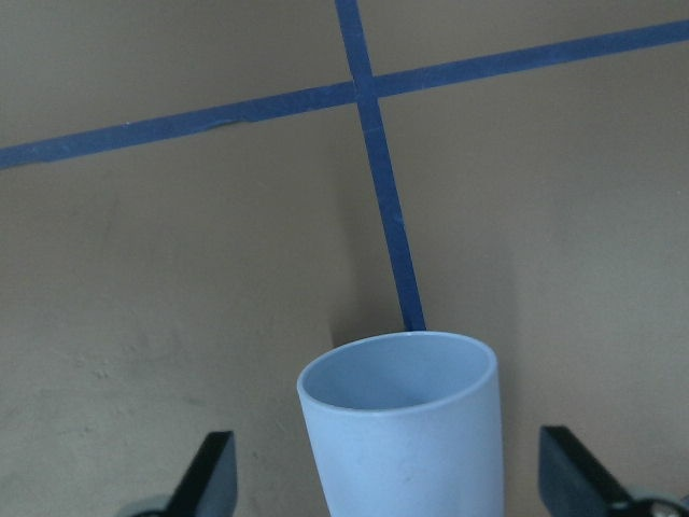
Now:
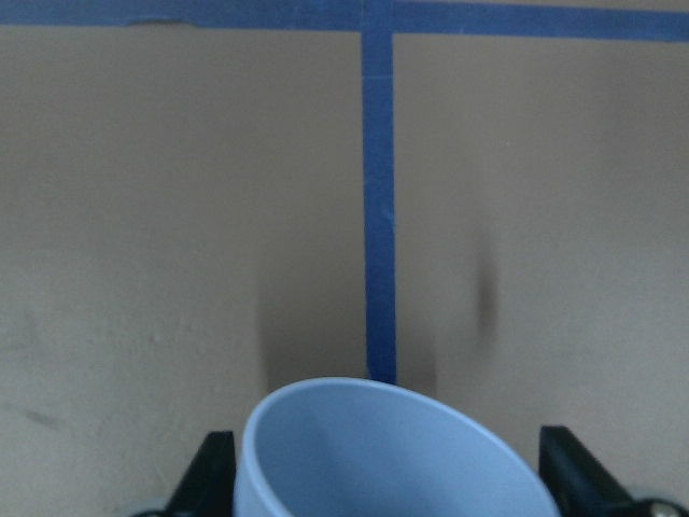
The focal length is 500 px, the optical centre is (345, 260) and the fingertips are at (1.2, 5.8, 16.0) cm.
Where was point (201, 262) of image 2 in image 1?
[280, 275]
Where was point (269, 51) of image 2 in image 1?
[299, 127]
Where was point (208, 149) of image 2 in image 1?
[271, 200]
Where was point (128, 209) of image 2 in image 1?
[226, 250]
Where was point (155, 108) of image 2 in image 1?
[232, 180]
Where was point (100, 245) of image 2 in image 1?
[212, 277]
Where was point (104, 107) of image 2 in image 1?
[200, 187]
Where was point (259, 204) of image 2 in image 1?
[311, 229]
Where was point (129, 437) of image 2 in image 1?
[254, 403]
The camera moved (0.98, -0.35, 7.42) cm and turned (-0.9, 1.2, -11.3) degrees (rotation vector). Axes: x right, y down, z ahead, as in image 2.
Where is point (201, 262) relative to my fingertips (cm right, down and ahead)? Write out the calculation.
In image 1: (280, 275)
Lens distortion: small
With the camera's turn undone = (280, 275) rotated by (0.9, -1.2, 11.3) degrees = (268, 253)
Shift in x = 268 - 201 = 67 px
Pixels from centre = 268 - 345 = -77 px
Depth = (focal length · move right - pixels from centre · move ahead) / shift = (500 · 0.98 - (-77) · 7.42) / 67 = (490 - (-571.34)) / 67 = 1061.34 / 67 = 15.8 cm
Right of the camera = (x - centre x) · depth / focal length = (201 - 345) · 15.8 / 500 = -4.6 cm
Down from the camera = (y - centre y) · depth / focal length = (262 - 260) · 15.8 / 500 = 0.1 cm
Offset = (right, down, depth) - fingertips = (-4.6, 0.1, 15.8) - (1.2, 5.8, 16.0) = (-5.8, -5.7, -0.2) cm
Between the fingers? no
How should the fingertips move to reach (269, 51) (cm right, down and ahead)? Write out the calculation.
In image 1: (299, 127)
Lens distortion: small
With the camera's turn undone = (299, 127) rotated by (0.9, -1.2, 11.3) degrees = (316, 111)
Shift in y = 111 - 51 = 60 px
Pixels from centre = 111 - 260 = -149 px
Depth = (focal length · move down - pixels from centre · move ahead) / shift = (500 · (-0.35) - (-149) · 7.42) / 60 = (-175 - (-1105.58)) / 60 = 930.58 / 60 = 15.5 cm
Right of the camera = (x - centre x) · depth / focal length = (269 - 345) · 15.5 / 500 = -2.4 cm
Down from the camera = (y - centre y) · depth / focal length = (51 - 260) · 15.5 / 500 = -6.5 cm
Offset = (right, down, depth) - fingertips = (-2.4, -6.5, 15.5) - (1.2, 5.8, 16.0) = (-3.6, -12.3, -0.5) cm
Between the fingers? no
